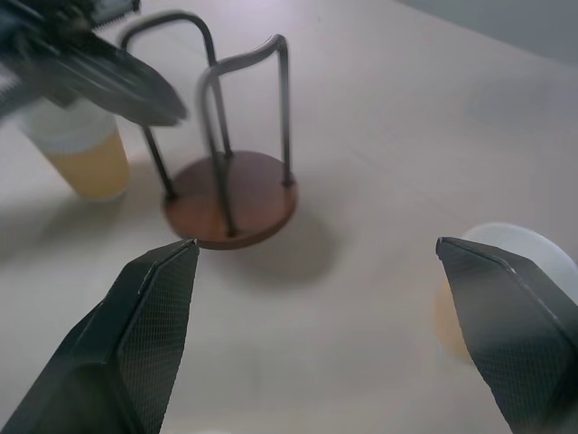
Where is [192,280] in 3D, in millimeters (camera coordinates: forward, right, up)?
(97, -25, -17)

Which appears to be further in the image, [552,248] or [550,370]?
[552,248]

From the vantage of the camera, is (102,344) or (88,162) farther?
(88,162)

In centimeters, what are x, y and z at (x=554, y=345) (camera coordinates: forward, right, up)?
(6.1, 4.6, -2.2)

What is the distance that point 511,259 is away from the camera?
0.08 meters

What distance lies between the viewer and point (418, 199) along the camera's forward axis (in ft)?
1.15

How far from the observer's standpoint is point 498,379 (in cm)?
7.4

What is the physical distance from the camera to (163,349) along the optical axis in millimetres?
72

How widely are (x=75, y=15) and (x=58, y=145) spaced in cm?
13.8

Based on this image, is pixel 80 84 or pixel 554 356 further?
pixel 80 84

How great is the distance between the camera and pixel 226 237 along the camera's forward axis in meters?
0.23

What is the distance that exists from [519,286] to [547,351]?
1.2 cm

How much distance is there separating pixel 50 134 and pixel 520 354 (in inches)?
12.69

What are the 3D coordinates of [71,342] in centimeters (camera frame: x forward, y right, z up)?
(6.0, -3.6, -2.1)

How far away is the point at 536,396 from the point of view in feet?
0.21

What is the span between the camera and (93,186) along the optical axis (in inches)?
12.75

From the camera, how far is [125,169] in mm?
338

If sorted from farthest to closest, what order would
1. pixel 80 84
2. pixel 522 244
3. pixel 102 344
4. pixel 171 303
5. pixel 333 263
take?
pixel 333 263 > pixel 522 244 > pixel 80 84 > pixel 171 303 > pixel 102 344

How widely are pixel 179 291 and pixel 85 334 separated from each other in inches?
1.03

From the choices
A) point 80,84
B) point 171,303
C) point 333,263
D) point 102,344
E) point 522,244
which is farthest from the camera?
point 333,263

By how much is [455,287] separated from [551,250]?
17.6 centimetres

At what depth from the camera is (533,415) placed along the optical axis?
0.07m
